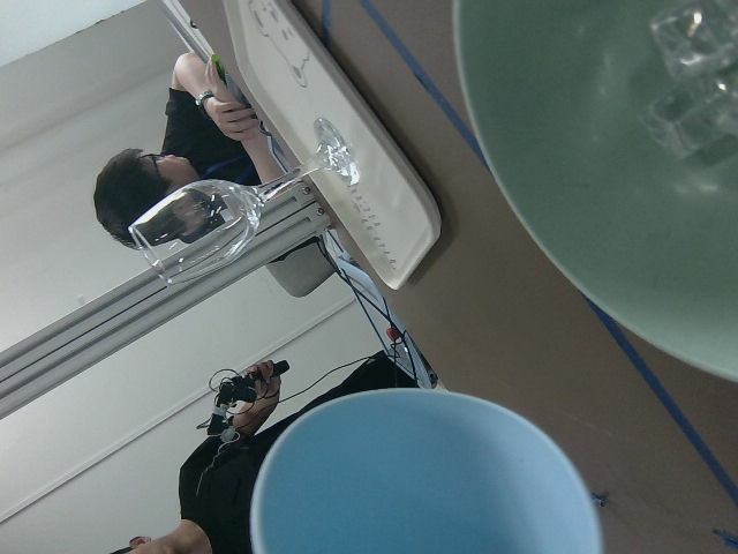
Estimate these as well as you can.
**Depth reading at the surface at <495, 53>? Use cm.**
16.8 cm

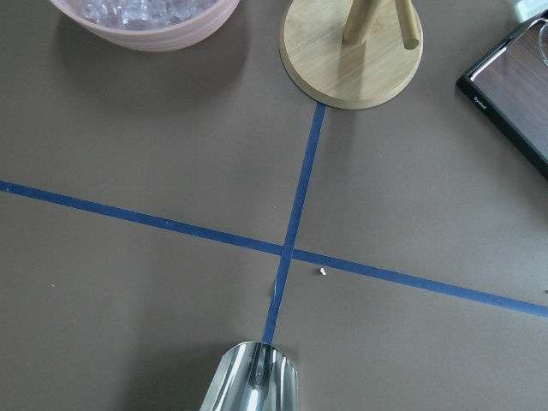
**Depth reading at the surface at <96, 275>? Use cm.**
38.6 cm

